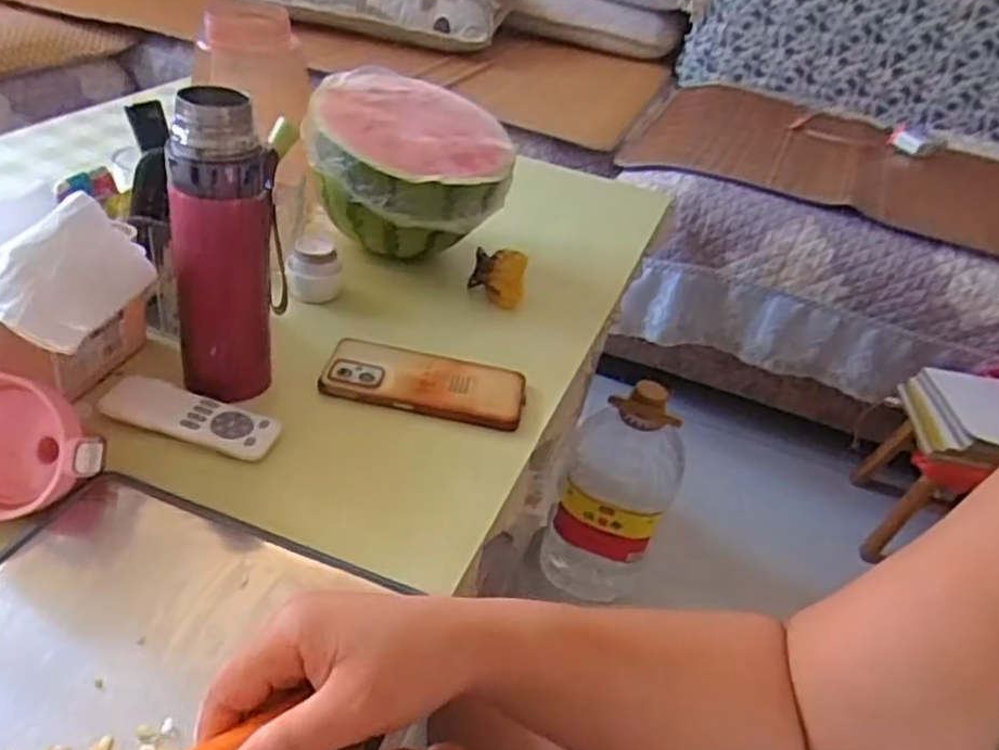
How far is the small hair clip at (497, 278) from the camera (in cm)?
75.6
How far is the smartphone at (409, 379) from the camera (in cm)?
61.9
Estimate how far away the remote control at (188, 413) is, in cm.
54.6
